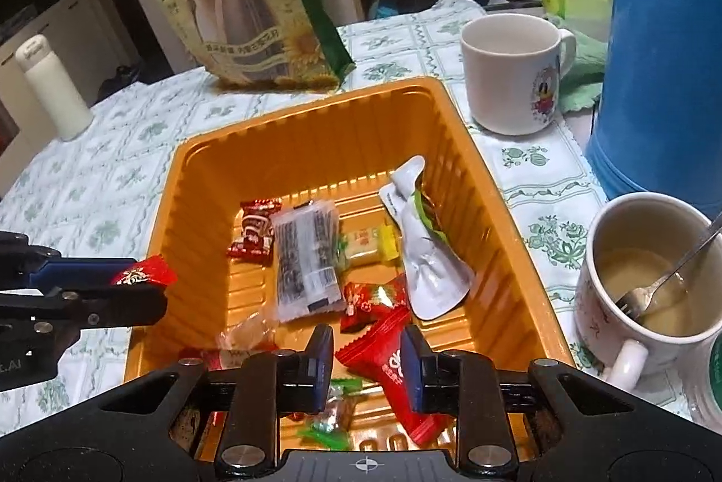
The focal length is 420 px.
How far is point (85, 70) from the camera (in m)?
2.266
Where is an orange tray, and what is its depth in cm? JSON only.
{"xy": [337, 148], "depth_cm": 32.1}
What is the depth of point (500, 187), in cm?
29.8
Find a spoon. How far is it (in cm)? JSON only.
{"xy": [634, 302], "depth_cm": 18.6}
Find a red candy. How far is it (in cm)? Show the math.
Location: (368, 302)
Endpoints: (345, 308), (406, 299)
Apparent size = √((406 - 345)² + (308 - 299)²) = 62 px
Actual size ≈ 3.6 cm
Distance = focal length · actual size / apparent size = 420 · 3.6 / 62 = 24.4 cm
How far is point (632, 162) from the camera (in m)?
0.240
